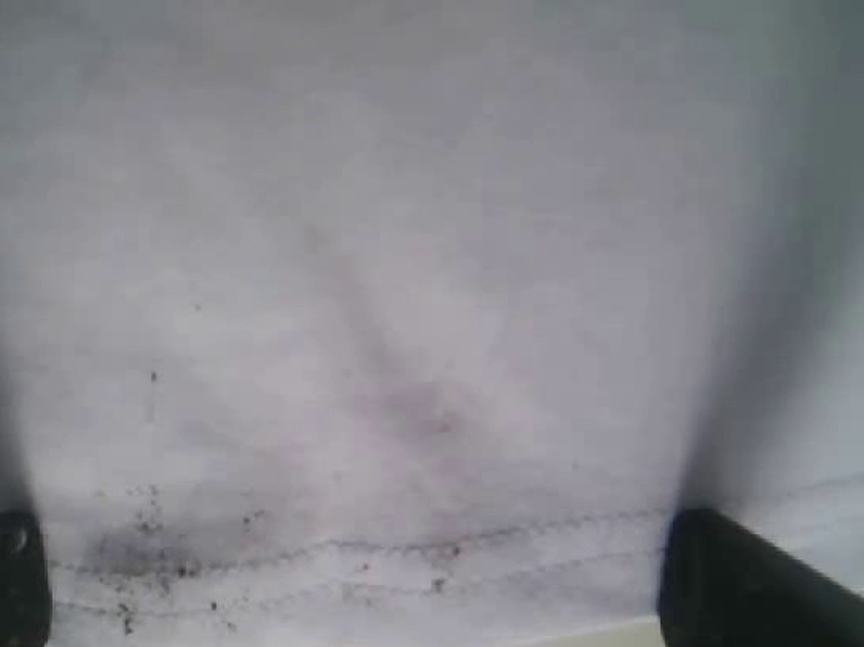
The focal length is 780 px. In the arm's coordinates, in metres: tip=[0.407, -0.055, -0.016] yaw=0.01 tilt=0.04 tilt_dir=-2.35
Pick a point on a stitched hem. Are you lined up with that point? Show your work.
Stitched hem: pixel (355, 581)
Going straight down, the gripper lands at: (362, 561)
Error right in the image ~ -0.001 m
Error up in the image ~ -0.003 m
Image right, in the arm's axes = (cos(yaw), sin(yaw)) = (cos(0.01), sin(0.01)) = (1.000, 0.010)
Image up, in the arm's axes = (-sin(yaw), cos(yaw)) = (-0.010, 1.000)
Move = error right * image right + error up * image up = -0.001 * (1.000, 0.010) + (-0.003) * (-0.010, 1.000) = (-0.001, -0.003) m
Target = tip + move = (0.407, -0.055) + (-0.001, -0.003) = (0.406, -0.058) m
Length of the move = sqrt((-0.001)**2 + (-0.003)**2) = 0.003 m
Lined up (within 0.02 m)? 0.003 < 0.02, so yes
